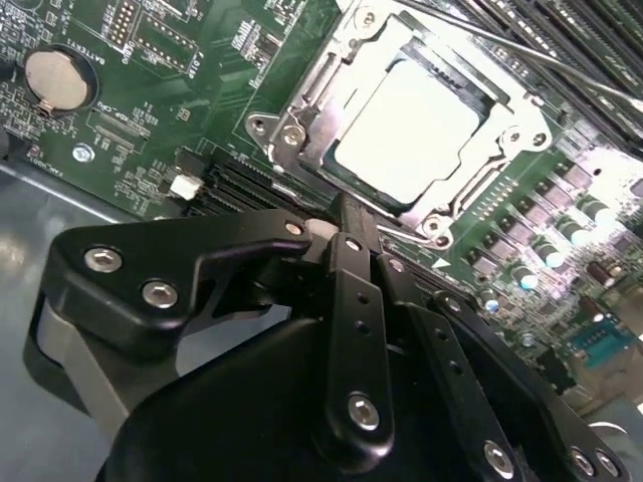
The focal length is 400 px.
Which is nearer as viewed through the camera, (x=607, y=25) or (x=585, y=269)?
(x=607, y=25)

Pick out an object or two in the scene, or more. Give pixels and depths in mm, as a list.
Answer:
- cpu [406, 131]: 146 mm
- socket [301, 96]: 141 mm

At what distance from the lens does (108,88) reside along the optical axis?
14.4cm

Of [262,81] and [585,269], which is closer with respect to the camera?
[262,81]

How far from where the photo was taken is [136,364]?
0.222 feet

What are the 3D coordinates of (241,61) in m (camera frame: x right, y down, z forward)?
(-0.028, -0.063, 0.140)

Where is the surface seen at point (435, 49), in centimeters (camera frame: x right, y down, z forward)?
(4.0, -6.5, 13.6)

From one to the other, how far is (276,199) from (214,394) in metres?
0.111

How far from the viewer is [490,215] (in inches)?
6.87

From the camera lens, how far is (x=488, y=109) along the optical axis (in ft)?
0.475

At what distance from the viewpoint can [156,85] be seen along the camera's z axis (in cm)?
14.4

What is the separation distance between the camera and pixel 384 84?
0.452ft

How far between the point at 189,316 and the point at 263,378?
0.056 ft

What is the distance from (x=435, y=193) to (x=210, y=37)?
0.102 m

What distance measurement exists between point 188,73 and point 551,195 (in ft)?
0.493

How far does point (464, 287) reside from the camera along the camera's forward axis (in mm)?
195

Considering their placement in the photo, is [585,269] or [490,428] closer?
[490,428]

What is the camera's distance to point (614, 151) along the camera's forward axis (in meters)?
0.160
